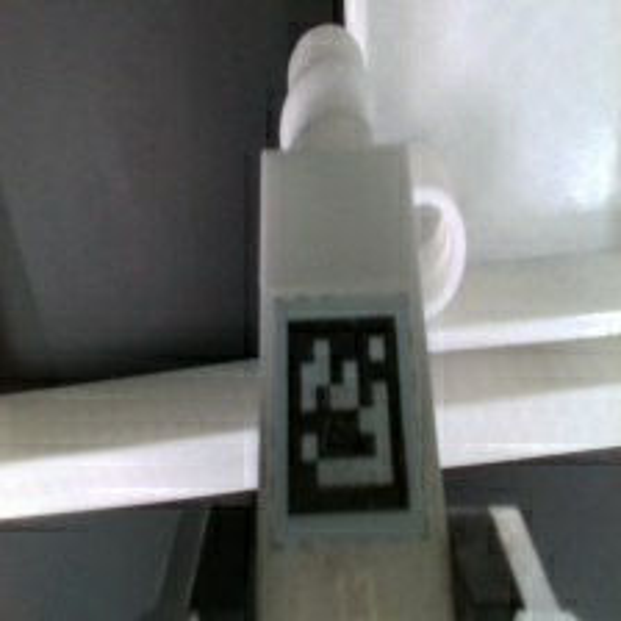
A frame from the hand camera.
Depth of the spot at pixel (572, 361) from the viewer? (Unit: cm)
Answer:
19.2 centimetres
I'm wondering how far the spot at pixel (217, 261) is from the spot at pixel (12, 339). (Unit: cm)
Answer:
10.6 centimetres
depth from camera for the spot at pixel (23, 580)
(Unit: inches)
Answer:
10.6 inches
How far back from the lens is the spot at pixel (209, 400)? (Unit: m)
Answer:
0.205 metres
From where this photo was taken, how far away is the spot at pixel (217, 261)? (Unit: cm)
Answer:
19.9 centimetres
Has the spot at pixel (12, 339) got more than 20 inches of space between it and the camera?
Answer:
no
